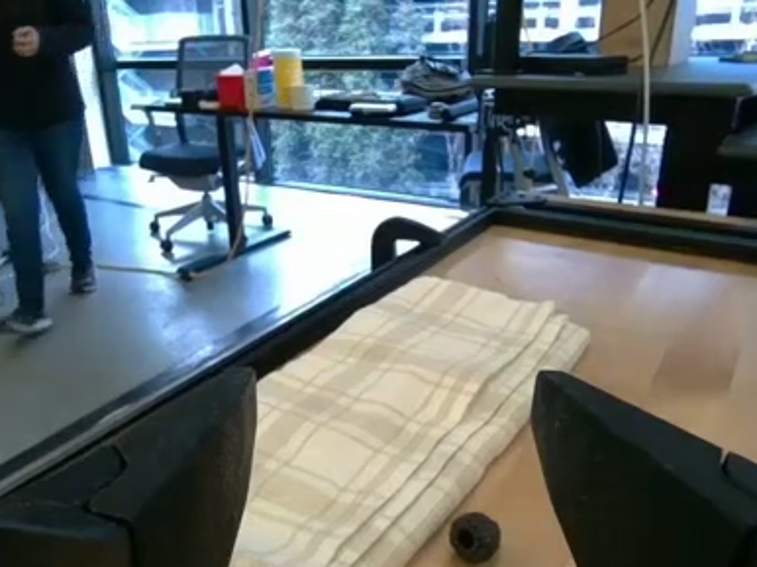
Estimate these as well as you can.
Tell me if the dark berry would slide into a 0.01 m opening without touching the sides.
no
